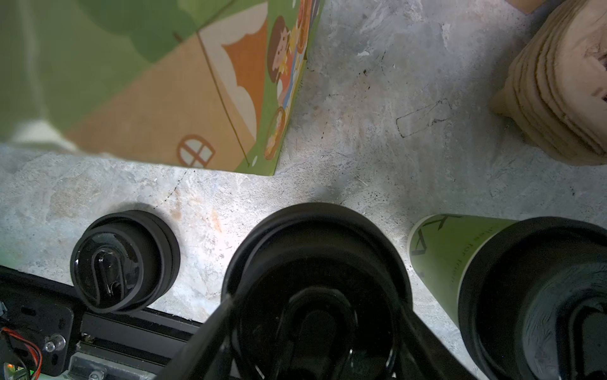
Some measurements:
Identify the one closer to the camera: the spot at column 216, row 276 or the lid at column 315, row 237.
The lid at column 315, row 237
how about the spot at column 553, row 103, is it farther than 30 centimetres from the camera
No
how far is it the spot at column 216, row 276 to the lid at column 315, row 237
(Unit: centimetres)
About 18.0 centimetres
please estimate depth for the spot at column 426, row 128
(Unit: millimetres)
About 211 millimetres
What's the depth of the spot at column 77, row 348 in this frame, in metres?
About 0.220 metres
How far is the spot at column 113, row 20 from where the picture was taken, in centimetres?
About 4.1 centimetres
